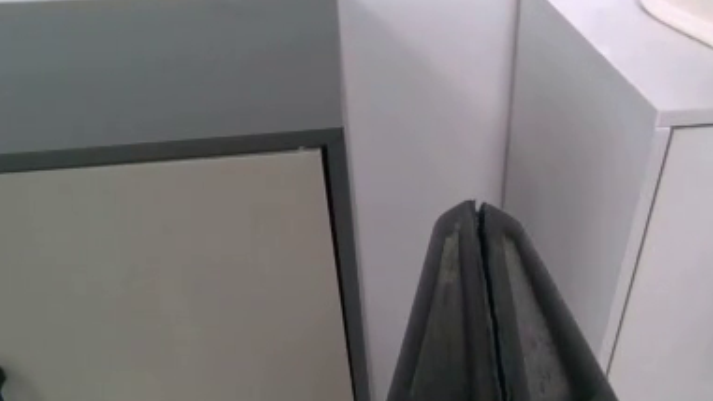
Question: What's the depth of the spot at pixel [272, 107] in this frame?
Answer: 32.7 cm.

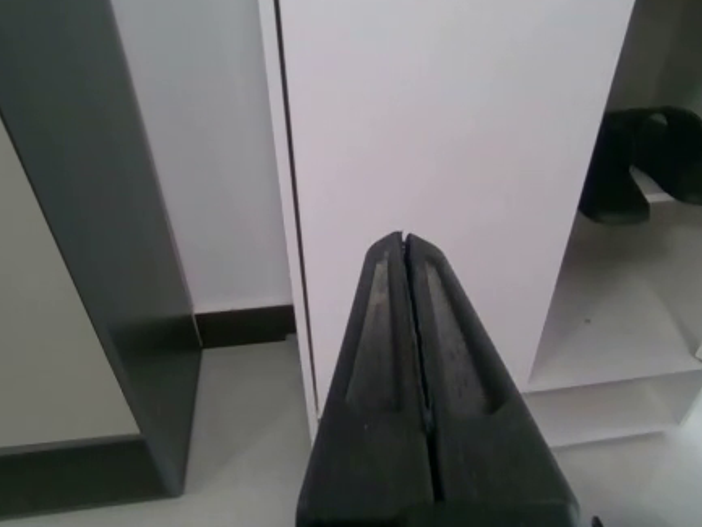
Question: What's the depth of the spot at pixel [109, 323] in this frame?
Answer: 48.5 cm.

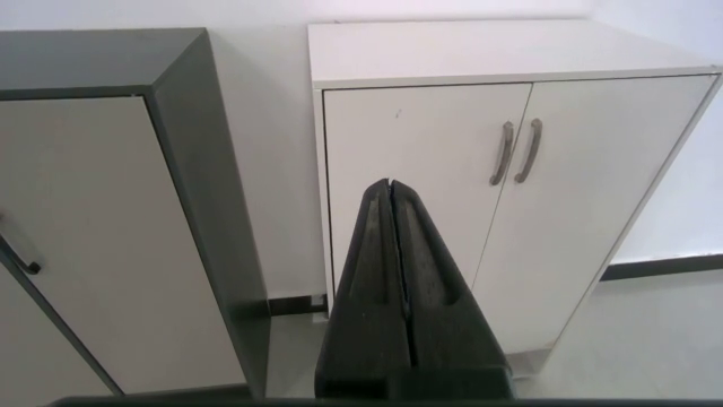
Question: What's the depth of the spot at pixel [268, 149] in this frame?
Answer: 73.4 cm.

